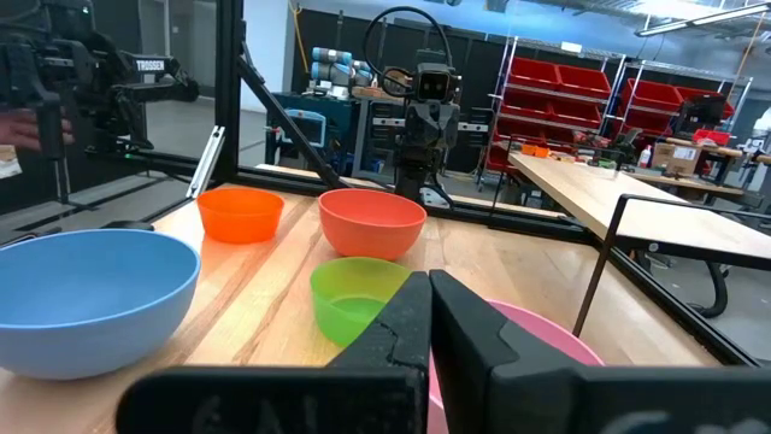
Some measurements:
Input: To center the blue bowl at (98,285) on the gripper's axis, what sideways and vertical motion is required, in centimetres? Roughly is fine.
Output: 27 cm left / 12 cm down
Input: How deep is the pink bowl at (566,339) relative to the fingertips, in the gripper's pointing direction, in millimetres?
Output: Approximately 143 mm
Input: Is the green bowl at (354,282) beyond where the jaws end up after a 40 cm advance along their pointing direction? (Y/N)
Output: N
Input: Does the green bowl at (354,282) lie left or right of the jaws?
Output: Left
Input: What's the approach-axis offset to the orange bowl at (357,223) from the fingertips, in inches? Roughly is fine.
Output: Approximately 13 in
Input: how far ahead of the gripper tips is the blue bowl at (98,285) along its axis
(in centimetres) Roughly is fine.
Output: Approximately 20 cm
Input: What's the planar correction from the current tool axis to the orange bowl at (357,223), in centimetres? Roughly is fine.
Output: 5 cm left / 11 cm down
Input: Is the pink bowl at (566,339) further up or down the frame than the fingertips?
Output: Down
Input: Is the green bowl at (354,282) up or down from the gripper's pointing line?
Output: Down
